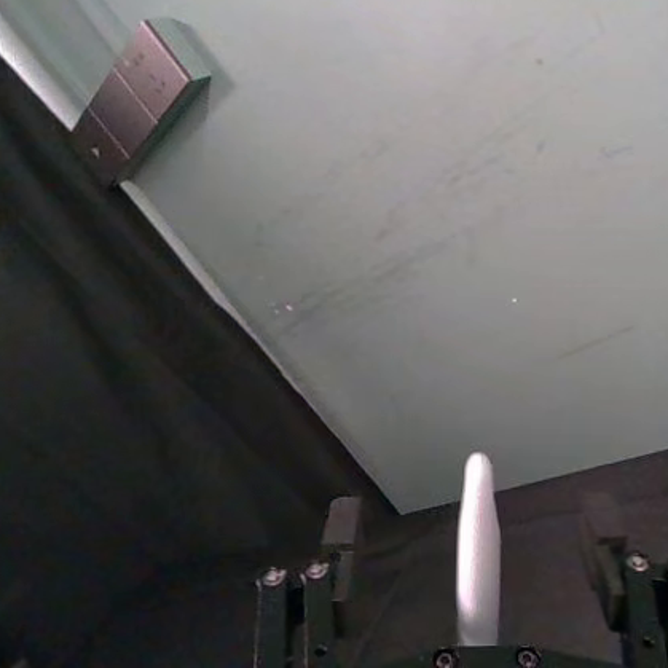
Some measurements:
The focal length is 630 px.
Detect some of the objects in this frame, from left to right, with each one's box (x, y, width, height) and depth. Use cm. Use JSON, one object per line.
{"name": "brown metal block", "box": [72, 110, 59, 73], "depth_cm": 88.3}
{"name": "brown metal block", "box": [89, 70, 69, 85], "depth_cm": 83.1}
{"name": "brown metal block", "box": [116, 22, 75, 98], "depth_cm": 77.4}

